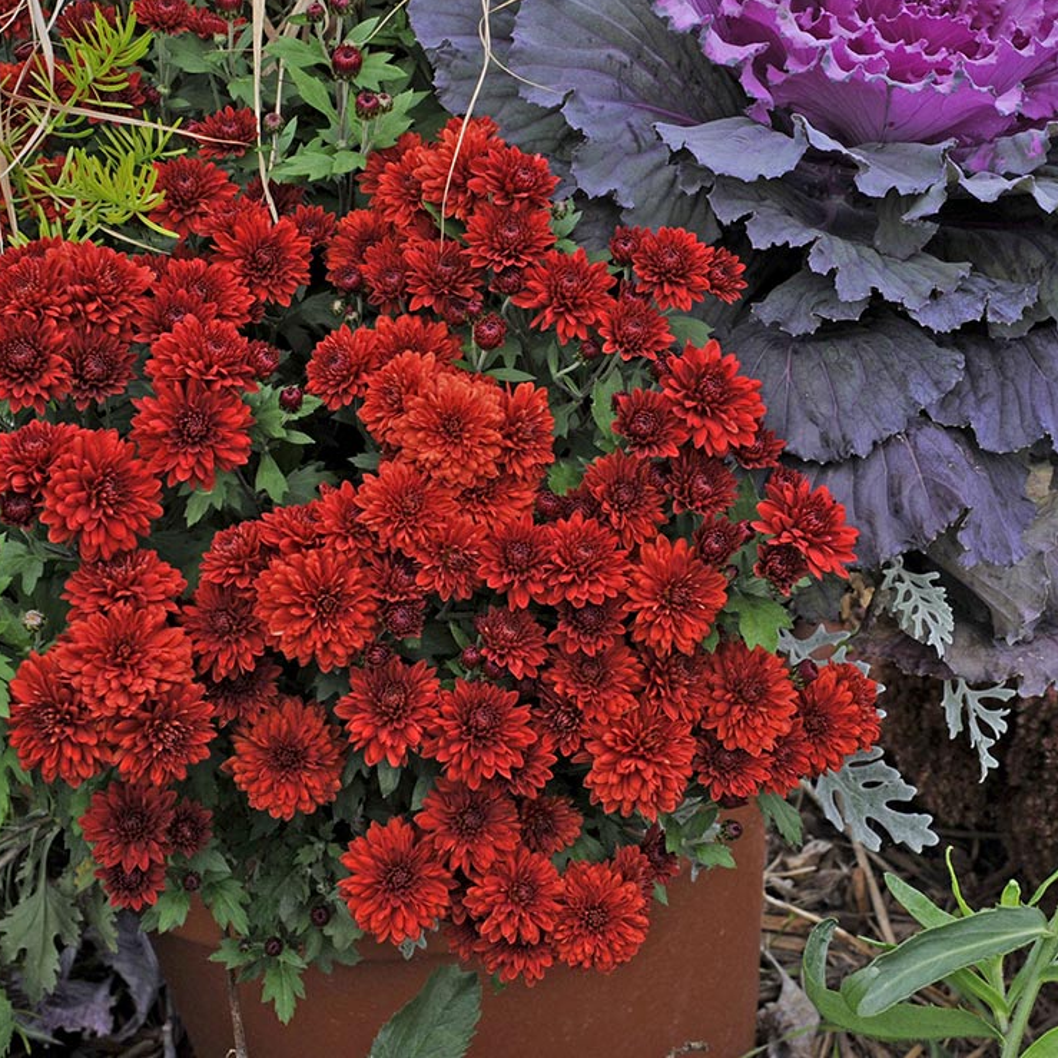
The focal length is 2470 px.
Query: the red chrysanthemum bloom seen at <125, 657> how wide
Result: 4cm
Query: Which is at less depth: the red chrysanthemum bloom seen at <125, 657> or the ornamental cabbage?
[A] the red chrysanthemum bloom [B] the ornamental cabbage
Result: [A]
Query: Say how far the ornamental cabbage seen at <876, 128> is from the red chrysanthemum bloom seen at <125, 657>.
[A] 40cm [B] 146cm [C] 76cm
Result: [A]
